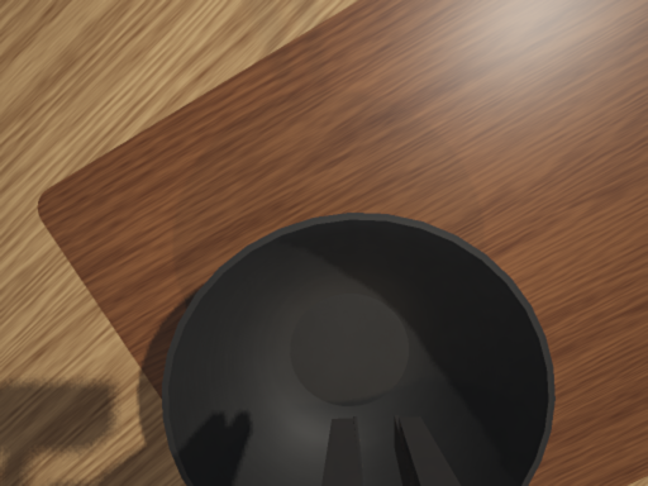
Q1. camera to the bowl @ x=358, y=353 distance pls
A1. 0.240 metres

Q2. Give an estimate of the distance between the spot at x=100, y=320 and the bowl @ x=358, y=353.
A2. 0.159 metres

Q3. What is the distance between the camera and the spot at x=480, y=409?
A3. 0.215 metres

